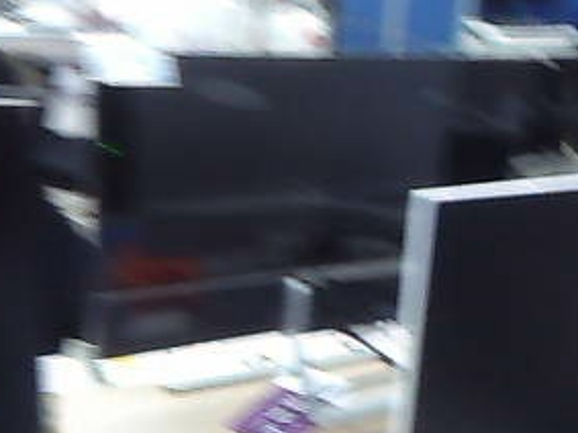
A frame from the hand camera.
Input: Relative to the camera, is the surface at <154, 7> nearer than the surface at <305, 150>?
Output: no
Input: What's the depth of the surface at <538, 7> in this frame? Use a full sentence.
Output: Relative to the camera, the surface at <538, 7> sits at a depth of 4026 millimetres.
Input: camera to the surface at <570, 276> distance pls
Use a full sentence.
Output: Seen from the camera, the surface at <570, 276> lies at a depth of 773 millimetres.
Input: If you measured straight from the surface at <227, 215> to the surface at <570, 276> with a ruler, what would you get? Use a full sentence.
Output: Measured point to point, the surface at <227, 215> and the surface at <570, 276> are 357 millimetres apart.
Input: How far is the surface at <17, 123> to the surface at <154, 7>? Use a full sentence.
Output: The straight-line distance between the surface at <17, 123> and the surface at <154, 7> is 3411 millimetres.
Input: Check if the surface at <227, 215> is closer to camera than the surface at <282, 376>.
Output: yes
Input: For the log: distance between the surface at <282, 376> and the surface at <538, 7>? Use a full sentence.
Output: From the surface at <282, 376> to the surface at <538, 7> it is 3284 millimetres.
